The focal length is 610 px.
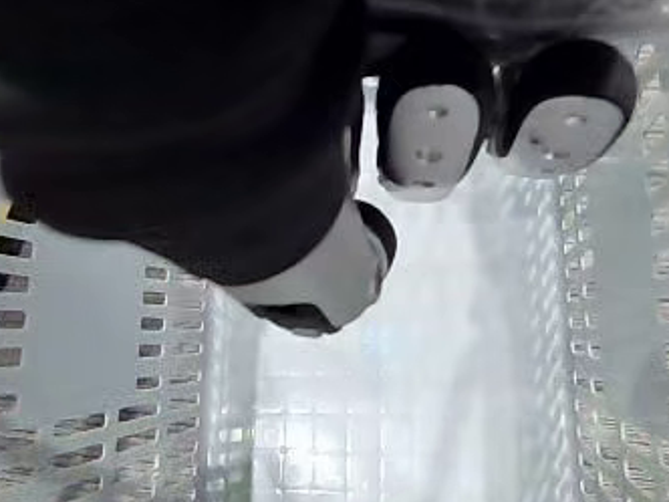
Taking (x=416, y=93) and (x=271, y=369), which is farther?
(x=271, y=369)

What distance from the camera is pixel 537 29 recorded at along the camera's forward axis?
0.081 metres

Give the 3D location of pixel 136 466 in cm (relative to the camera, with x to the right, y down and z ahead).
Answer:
(-10.3, 11.1, 31.9)

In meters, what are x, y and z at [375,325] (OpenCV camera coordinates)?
(0.026, 0.047, 0.396)

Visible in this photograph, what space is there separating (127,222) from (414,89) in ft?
0.138

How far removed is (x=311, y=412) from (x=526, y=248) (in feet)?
0.558

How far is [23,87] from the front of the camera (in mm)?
55

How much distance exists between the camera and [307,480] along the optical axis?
0.386m

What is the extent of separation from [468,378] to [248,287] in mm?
313

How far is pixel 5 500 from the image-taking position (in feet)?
0.785

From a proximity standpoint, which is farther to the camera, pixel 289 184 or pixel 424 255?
pixel 424 255

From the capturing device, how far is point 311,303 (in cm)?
10.3

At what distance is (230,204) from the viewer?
73 mm

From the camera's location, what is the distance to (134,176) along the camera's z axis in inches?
2.63

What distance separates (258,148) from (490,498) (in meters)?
0.349

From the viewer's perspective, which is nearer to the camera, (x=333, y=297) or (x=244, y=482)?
(x=333, y=297)

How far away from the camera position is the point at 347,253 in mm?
97

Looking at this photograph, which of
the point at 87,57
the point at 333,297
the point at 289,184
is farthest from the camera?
the point at 333,297

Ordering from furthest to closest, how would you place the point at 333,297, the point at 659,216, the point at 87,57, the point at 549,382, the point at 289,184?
the point at 549,382 → the point at 659,216 → the point at 333,297 → the point at 289,184 → the point at 87,57

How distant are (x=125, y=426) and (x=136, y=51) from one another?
0.295 m

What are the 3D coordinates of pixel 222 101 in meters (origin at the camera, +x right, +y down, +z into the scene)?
(-0.011, -0.015, 0.060)

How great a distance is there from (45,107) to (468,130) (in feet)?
0.191

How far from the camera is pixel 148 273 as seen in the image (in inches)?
13.17
